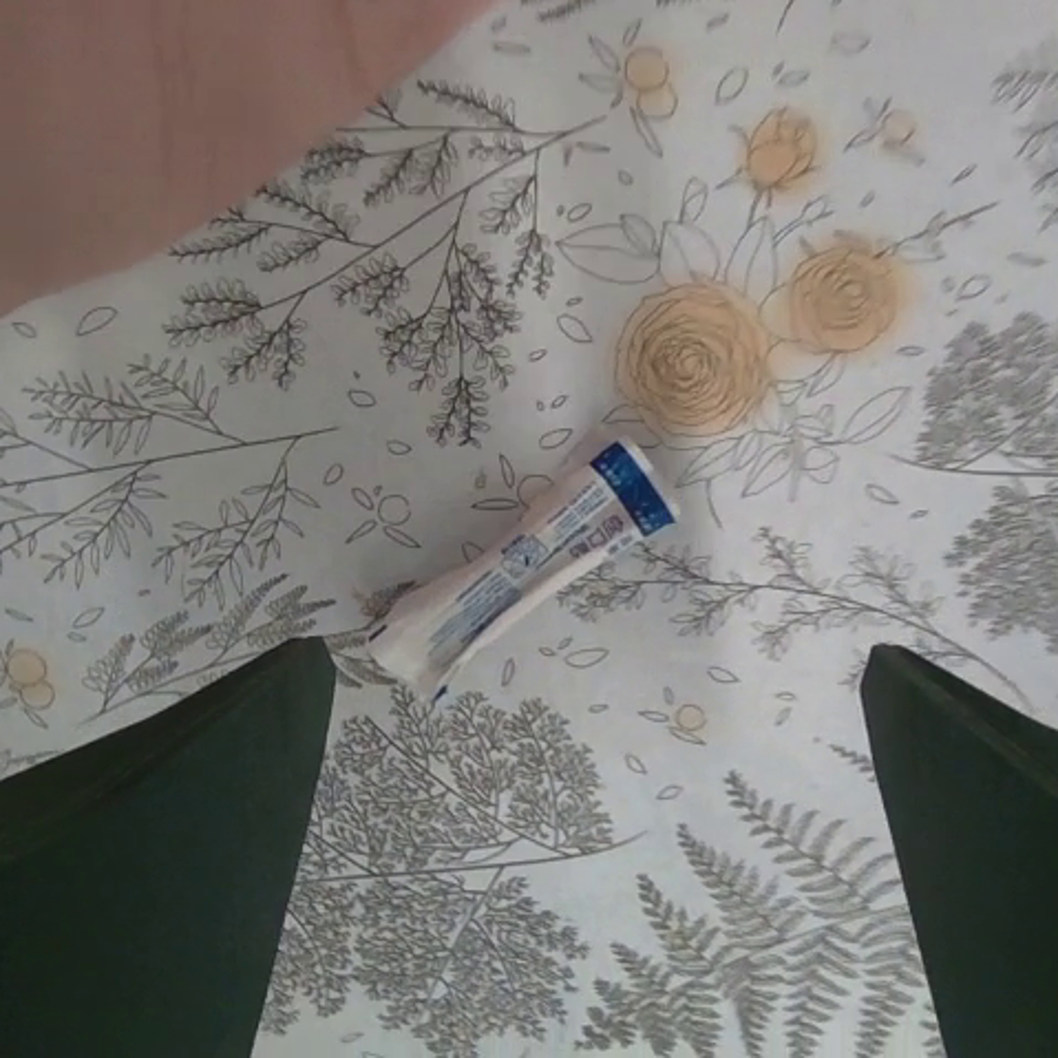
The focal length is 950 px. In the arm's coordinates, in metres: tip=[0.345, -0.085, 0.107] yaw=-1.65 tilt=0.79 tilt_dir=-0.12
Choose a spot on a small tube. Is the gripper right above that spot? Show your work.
Small tube: at (599, 509)
Going straight down, the gripper lands at: (589, 582)
Error right in the image ≈ 0.002 m
Error up in the image ≈ 0.019 m
Image right, in the arm's axes = (cos(yaw), sin(yaw)) = (cos(-1.65), sin(-1.65)) = (-0.079, -0.997)
Image up, in the arm's axes = (-sin(yaw), cos(yaw)) = (0.997, -0.079)
Move = error right × image right + error up × image up = 0.002 × (-0.079, -0.997) + 0.019 × (0.997, -0.079) = (0.019, -0.003) m
Goal = tip + move = (0.345, -0.085) + (0.019, -0.003) = (0.364, -0.088) m
Distance to move = √(0.019² + (-0.003)²) = 0.019 m
Lined up (within 0.02 m)? 0.019 < 0.02, so yes
